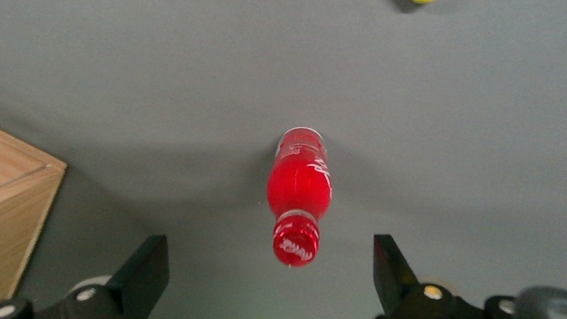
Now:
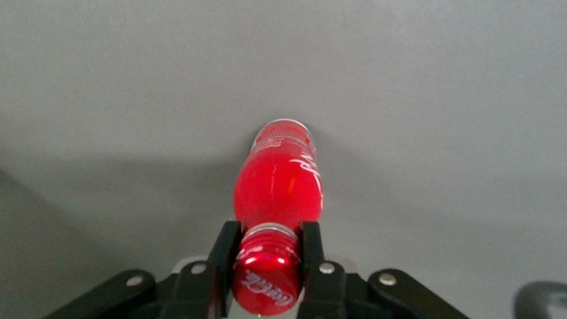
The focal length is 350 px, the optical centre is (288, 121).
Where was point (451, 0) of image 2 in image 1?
[442, 17]
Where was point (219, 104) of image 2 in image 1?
[248, 108]
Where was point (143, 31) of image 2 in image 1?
[185, 49]
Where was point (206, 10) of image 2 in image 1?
[236, 31]
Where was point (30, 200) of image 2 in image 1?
[95, 189]
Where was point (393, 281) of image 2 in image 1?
on the gripper
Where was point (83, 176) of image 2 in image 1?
[138, 169]
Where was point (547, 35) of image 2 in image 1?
[526, 45]
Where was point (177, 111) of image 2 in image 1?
[213, 115]
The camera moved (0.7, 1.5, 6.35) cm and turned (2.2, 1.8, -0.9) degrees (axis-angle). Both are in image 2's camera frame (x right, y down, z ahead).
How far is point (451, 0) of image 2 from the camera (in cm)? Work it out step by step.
Match in image 1: (442, 17)
Lens distortion: small
Without the rotation = (442, 17) rotated by (-2.2, -1.8, 0.9) degrees = (429, 35)
Parallax in y = 35 - 0 = 35 px
Pixels from centre = 35 - 121 = -86 px
Depth = (focal length * move down - pixels from centre * move ahead) / parallax = (350 * 1.5 - (-86) * 6.35) / 35 = (525 - (-546.1)) / 35 = 1071.1 / 35 = 30.6 cm
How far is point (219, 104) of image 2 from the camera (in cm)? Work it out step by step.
Match in image 1: (248, 108)
Lens distortion: small
Without the rotation = (248, 108) rotated by (-2.2, -1.8, 0.9) degrees = (237, 121)
Parallax in x = 237 - 219 = 18 px
Pixels from centre = 237 - 288 = -51 px
Depth = (focal length * move right - pixels from centre * move ahead) / parallax = (350 * 0.7 - (-51) * 6.35) / 18 = (245 - (-323.85)) / 18 = 568.85 / 18 = 31.6 cm
